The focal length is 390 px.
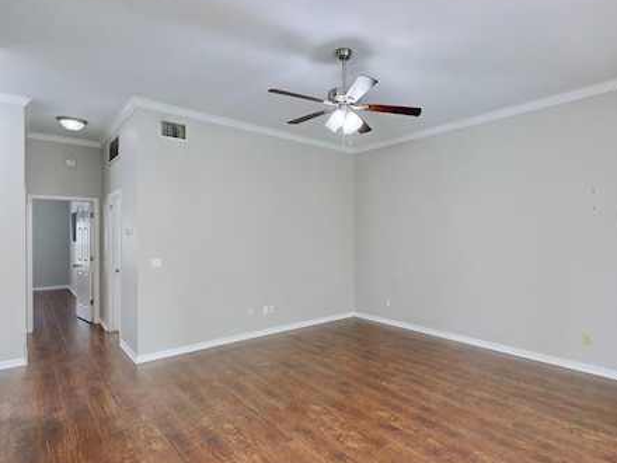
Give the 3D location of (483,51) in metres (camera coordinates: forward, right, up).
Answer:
(2.98, 1.42, 1.46)

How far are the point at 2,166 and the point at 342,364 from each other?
14.0 ft

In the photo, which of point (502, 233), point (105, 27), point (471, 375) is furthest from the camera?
point (502, 233)

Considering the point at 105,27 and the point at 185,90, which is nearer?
the point at 105,27

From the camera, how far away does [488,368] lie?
3871 millimetres

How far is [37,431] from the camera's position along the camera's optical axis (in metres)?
3.13

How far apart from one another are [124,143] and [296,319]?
328 centimetres

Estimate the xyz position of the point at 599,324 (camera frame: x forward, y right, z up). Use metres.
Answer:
(3.51, 2.91, -0.93)

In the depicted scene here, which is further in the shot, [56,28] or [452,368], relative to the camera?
[452,368]

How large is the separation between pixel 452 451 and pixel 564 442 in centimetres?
80

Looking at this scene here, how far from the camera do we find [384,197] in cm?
600

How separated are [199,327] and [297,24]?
3.69m

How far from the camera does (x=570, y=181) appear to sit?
375 centimetres

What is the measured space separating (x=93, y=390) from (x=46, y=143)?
4.10m

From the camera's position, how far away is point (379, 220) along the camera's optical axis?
20.1 feet

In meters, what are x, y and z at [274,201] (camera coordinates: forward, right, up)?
(5.70, -0.46, 0.44)

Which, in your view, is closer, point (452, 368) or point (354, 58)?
point (354, 58)

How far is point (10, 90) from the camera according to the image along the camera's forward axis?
14.4 feet

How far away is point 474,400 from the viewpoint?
125 inches

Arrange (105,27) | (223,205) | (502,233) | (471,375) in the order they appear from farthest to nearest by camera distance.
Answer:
(223,205), (502,233), (471,375), (105,27)

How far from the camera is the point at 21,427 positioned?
3.22 meters

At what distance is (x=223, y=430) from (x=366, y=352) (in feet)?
6.87

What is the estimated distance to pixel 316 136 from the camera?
5.90 metres
